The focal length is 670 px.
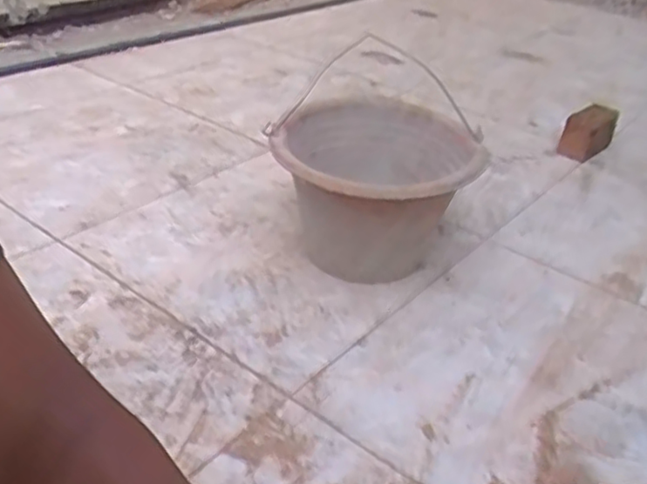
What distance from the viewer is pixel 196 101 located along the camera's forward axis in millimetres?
1354

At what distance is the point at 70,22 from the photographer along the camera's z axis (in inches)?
64.71

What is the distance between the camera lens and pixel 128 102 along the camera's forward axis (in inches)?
51.06

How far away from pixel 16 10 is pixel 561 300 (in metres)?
1.346

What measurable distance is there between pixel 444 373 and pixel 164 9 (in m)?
1.505

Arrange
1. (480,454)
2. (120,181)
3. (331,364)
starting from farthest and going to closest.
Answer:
(120,181) → (331,364) → (480,454)

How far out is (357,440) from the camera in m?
0.617

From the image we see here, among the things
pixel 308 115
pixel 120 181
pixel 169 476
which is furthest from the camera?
pixel 120 181

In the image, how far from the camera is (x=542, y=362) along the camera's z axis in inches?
28.20

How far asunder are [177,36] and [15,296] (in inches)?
66.73

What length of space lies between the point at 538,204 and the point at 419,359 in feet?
1.383

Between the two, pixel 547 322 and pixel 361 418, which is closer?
pixel 361 418

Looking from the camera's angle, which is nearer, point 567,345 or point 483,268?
point 567,345

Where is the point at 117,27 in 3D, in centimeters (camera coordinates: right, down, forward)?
(-53.5, -55.8, 174.5)

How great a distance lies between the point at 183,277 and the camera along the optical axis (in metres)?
0.821

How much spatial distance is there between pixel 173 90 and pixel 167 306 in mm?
720

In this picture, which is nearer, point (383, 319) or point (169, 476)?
point (169, 476)

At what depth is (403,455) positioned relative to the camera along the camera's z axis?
1.990ft

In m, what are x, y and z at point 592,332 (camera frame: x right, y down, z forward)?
(0.303, 0.103, 0.758)

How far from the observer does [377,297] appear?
0.806 metres

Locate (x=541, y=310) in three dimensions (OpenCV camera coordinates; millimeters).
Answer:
(258, 81, 795)

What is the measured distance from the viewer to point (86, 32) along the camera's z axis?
1650 millimetres

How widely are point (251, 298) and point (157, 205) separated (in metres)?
0.243
